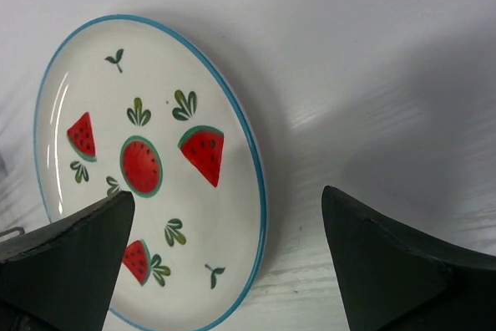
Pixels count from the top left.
### Guess how far the plate at (138, 115) is from the lens. [mm]
It's 220 mm away.

### left shift needed to align gripper with the plate at (138, 115)? Write 1 for yes and 0 for no.
1

